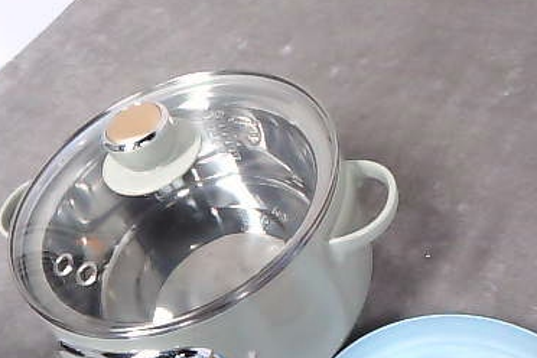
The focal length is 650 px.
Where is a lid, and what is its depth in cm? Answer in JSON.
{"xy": [186, 195], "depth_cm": 55.0}
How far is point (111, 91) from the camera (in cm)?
81.0
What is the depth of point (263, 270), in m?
0.38
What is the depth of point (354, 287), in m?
0.44
